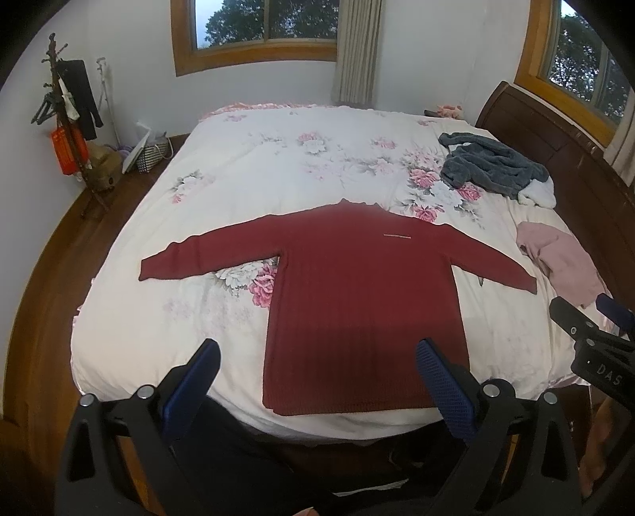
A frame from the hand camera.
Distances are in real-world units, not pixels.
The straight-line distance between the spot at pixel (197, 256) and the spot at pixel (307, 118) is 107 centimeters.
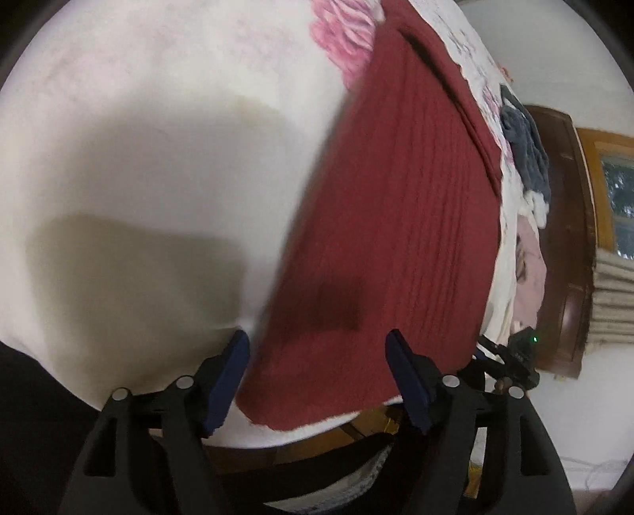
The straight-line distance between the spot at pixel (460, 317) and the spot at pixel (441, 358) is 6 centimeters.
